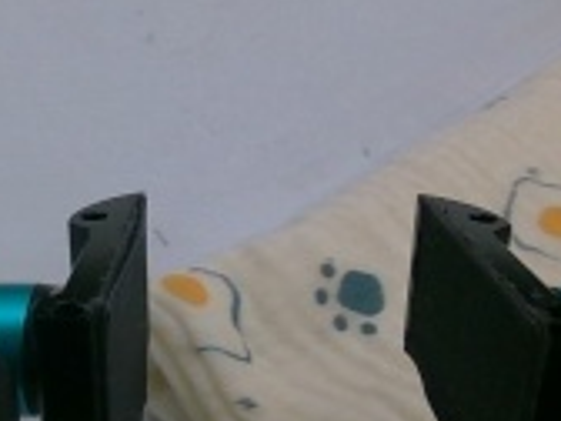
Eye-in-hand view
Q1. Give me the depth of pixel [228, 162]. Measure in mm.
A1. About 192 mm from the camera.

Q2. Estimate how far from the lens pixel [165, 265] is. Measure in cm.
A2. Somewhere near 16.8 cm.

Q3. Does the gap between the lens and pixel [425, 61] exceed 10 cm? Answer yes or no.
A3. yes

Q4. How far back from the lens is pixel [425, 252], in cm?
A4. It's about 9.6 cm away.

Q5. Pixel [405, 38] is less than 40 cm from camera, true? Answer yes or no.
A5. yes

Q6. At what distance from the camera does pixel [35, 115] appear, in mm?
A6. The camera is 187 mm from pixel [35, 115].

